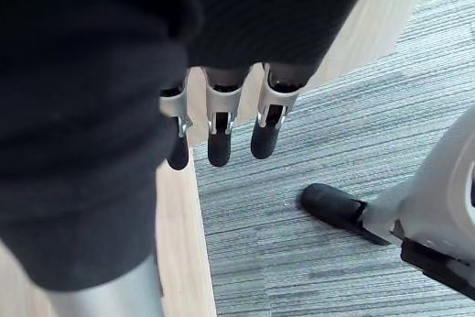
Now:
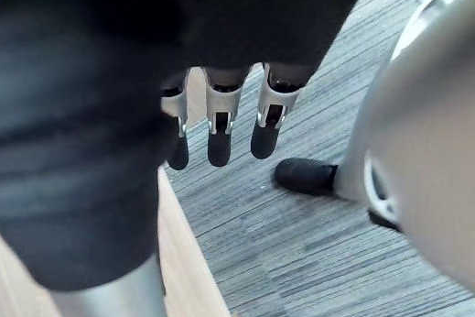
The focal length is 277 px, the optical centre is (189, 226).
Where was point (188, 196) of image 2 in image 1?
[210, 193]
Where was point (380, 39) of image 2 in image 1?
[439, 97]
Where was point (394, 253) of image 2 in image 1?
[395, 303]
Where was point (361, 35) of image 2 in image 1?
[423, 87]
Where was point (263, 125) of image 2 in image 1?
on the gripper
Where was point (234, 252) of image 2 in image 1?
[239, 259]
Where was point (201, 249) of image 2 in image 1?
[208, 248]
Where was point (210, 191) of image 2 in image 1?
[233, 194]
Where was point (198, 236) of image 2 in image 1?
[208, 235]
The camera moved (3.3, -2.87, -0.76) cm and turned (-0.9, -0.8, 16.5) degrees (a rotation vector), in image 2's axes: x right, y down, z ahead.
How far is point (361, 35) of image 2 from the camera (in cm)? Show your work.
Same point in image 1: (423, 87)
Lens distortion: small
Corrected for the turn = (423, 87) rotated by (0.9, 0.8, -16.5) degrees = (381, 17)
Disparity in x = 381 - 361 = 20 px
Pixels from centre = 381 - 189 = 192 px
Depth = (focal length · move right - pixels from centre · move ahead) / disparity = (277 · 3.3 - 192 · (-0.76)) / 20 = (914.1 - (-145.92)) / 20 = 1060.02 / 20 = 53.0 cm
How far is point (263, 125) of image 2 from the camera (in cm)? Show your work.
Same point in image 1: it moves with the camera, so can't triangulate
Depth ≈ 14.5 cm
